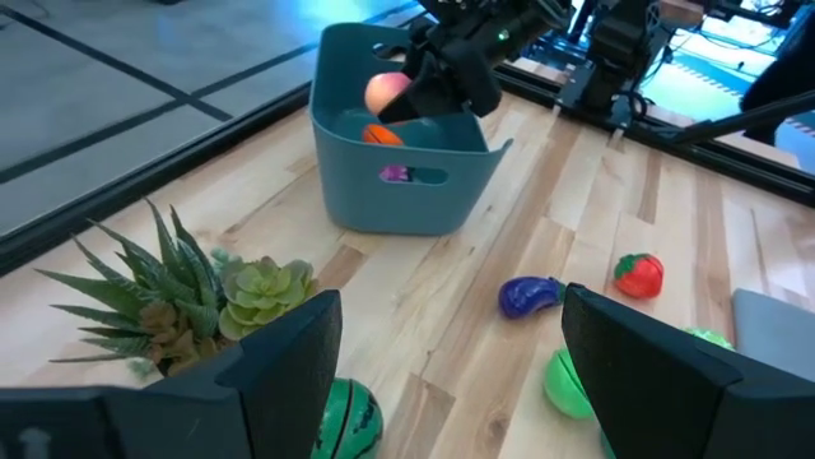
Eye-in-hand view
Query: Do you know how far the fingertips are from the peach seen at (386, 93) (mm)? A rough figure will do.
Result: 325
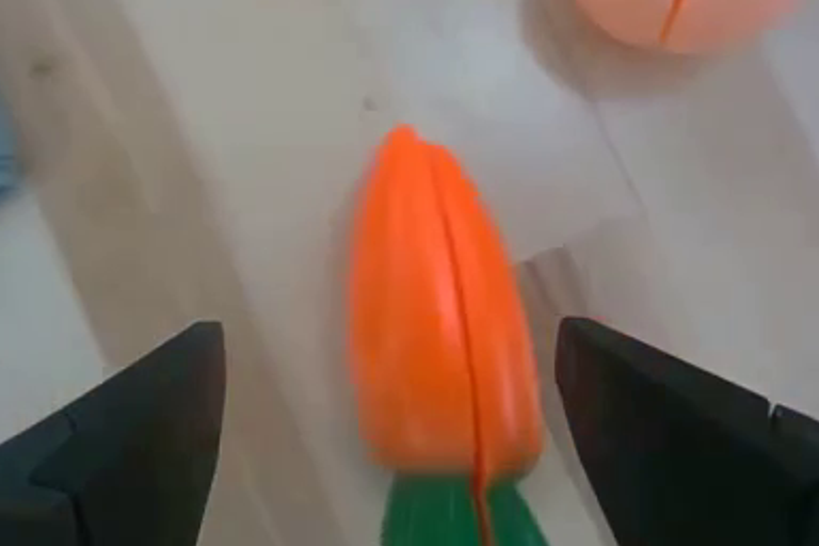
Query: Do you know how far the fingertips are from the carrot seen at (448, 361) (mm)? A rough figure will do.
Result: 25
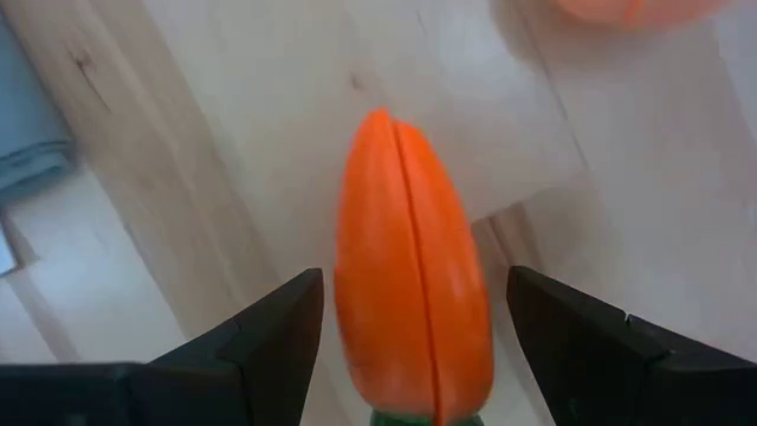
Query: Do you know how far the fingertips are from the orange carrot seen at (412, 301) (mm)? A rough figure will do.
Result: 26
